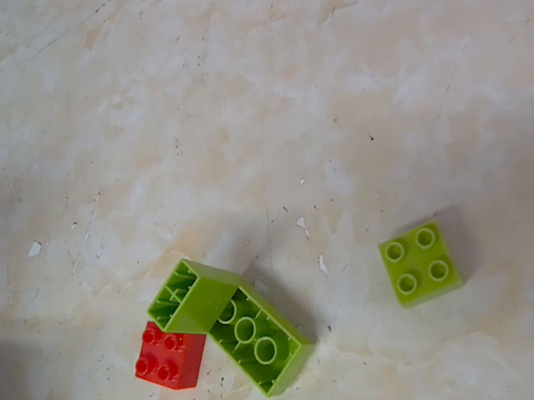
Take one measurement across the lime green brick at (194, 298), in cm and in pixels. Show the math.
Physical size ~ 3.2 cm
Endpoints: (167, 280), (218, 314)
Size in pixels = sqrt((218 - 167)**2 + (314 - 280)**2) = 61 px
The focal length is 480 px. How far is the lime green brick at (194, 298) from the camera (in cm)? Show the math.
Distance from the camera = focal length * physical size / size in pixels = 480 * 3.2 / 61 = 25.2 cm
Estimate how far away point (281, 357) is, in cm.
25.6
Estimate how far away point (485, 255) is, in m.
0.243
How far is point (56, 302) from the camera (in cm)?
34.7
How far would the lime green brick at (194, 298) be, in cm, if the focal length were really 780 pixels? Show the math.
Distance from the camera = focal length * physical size / size in pixels = 780 * 3.2 / 61 = 40.9 cm
